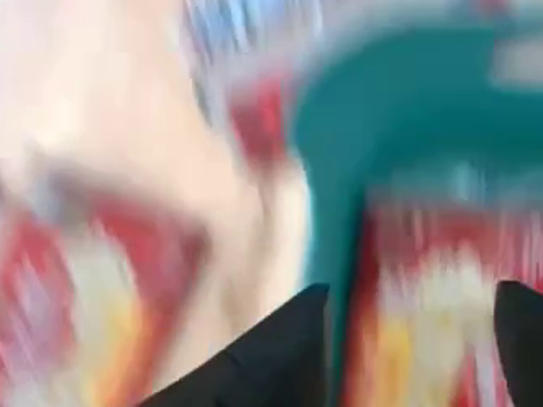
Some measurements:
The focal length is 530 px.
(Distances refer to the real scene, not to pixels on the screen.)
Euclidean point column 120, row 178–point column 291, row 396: 0.265 m.
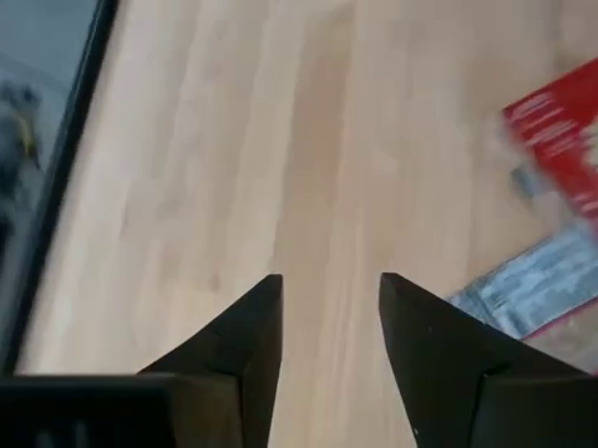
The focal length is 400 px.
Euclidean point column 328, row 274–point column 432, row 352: 0.211 m.
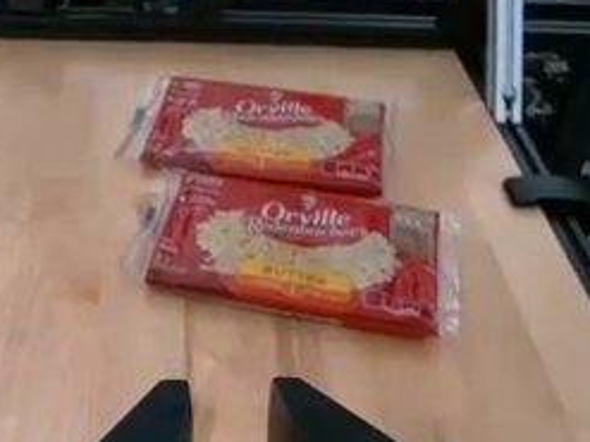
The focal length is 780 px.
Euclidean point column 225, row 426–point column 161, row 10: 0.416 m.
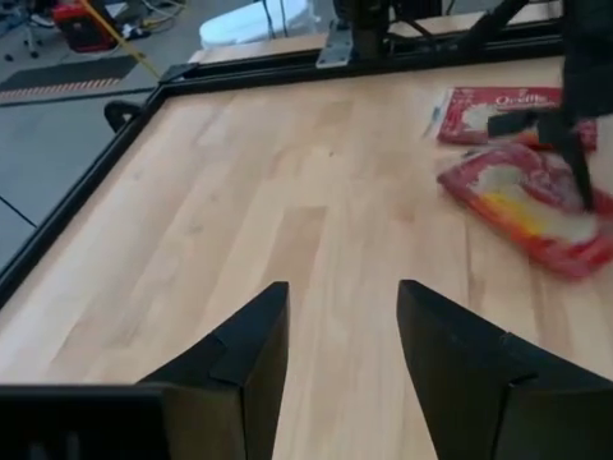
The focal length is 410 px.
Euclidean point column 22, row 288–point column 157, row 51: 3.607 m.
